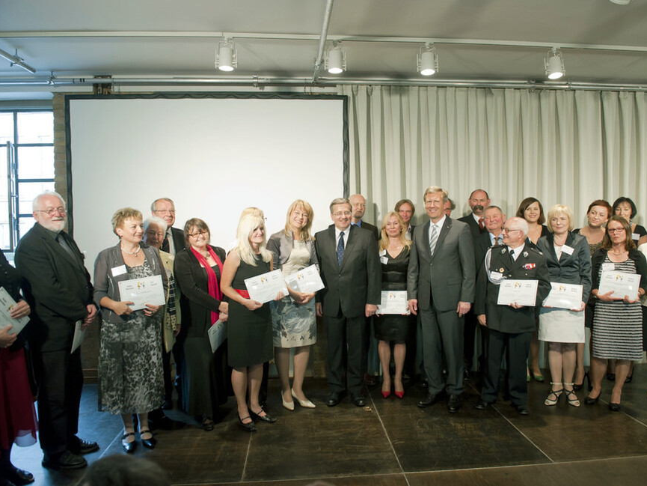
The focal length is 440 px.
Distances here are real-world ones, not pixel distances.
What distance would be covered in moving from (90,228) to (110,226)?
201mm

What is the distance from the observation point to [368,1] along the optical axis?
3315 millimetres

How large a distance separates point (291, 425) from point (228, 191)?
8.27 feet

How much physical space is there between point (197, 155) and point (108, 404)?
2.71 metres

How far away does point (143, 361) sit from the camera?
10.0ft

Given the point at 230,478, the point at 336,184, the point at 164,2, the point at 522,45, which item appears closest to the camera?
the point at 230,478

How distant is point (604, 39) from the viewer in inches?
157

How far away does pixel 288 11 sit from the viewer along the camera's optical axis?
349cm

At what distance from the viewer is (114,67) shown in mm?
4682

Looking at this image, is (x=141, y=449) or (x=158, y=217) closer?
(x=141, y=449)

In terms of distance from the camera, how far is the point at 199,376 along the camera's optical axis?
3.36m

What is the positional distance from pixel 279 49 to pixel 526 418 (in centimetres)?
387

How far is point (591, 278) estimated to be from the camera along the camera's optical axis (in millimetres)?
3633

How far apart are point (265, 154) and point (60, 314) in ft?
8.78

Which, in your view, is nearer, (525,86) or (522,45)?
(522,45)

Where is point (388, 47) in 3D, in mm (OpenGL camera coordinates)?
(616, 1843, -4169)

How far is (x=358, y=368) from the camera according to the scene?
3785 mm

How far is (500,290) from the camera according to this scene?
3429mm

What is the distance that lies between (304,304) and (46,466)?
2010 mm

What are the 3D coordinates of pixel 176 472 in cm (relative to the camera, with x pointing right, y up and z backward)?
(-91, -142, -279)

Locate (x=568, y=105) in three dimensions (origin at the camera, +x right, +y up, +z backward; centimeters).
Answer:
(295, 164, -523)

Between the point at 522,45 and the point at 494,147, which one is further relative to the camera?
the point at 494,147

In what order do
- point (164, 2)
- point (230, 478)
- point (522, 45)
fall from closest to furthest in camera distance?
point (230, 478) → point (164, 2) → point (522, 45)
